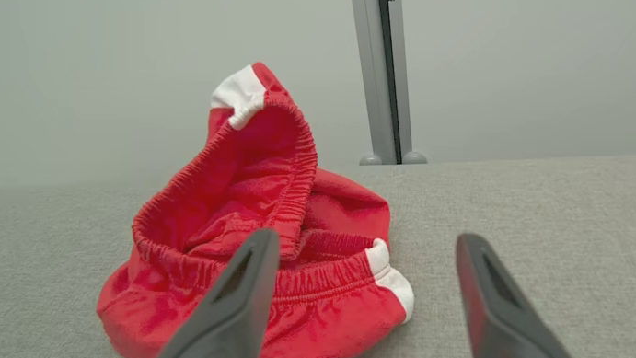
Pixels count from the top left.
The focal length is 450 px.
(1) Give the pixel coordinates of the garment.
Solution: (338, 210)
